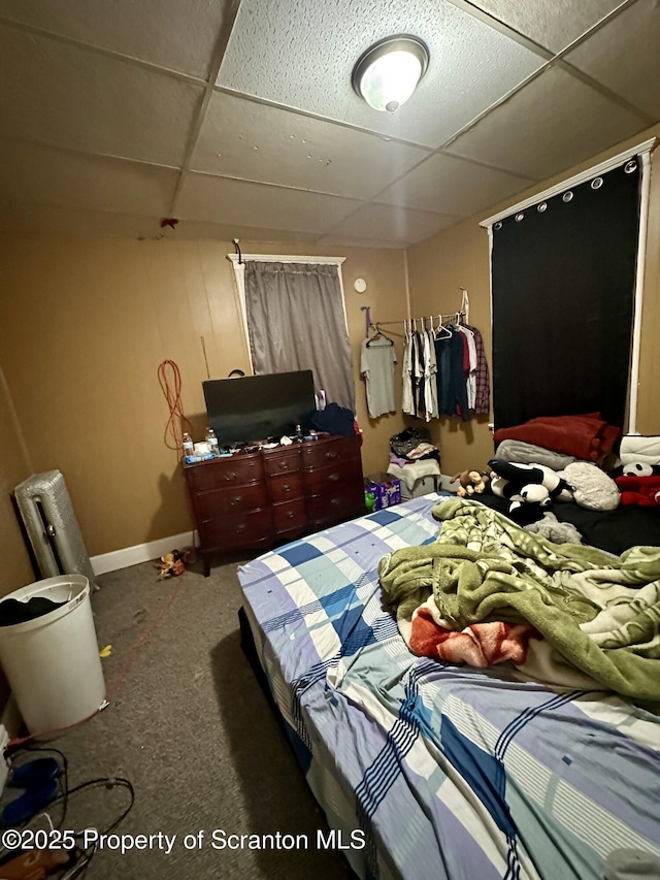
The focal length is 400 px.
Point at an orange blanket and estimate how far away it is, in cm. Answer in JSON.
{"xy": [566, 434], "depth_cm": 235.3}
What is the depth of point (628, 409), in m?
2.320
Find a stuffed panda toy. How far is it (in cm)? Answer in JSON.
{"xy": [527, 488], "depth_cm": 201.3}
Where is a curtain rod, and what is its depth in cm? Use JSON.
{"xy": [287, 259], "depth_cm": 304.4}
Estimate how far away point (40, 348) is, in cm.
252.2
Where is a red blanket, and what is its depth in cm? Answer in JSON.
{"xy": [469, 641], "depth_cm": 126.3}
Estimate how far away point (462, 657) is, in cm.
126.6
